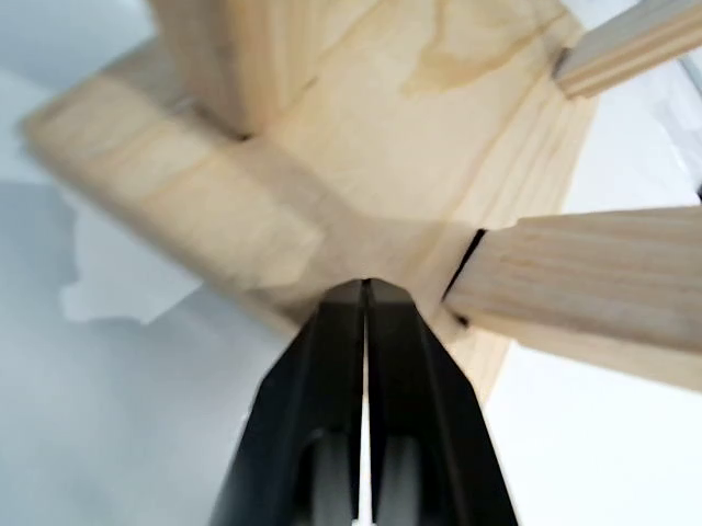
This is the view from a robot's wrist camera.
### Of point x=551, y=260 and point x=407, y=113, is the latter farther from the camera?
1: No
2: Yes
2

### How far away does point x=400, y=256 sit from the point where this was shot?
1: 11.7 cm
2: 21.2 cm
1

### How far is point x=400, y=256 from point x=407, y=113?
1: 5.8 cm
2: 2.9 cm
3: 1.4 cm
1

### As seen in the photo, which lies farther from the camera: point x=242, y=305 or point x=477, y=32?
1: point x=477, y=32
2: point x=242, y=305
1

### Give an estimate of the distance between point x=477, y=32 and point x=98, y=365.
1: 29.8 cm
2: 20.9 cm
2

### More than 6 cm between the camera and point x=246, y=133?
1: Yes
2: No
1

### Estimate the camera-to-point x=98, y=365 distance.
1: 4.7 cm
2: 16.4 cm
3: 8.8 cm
3

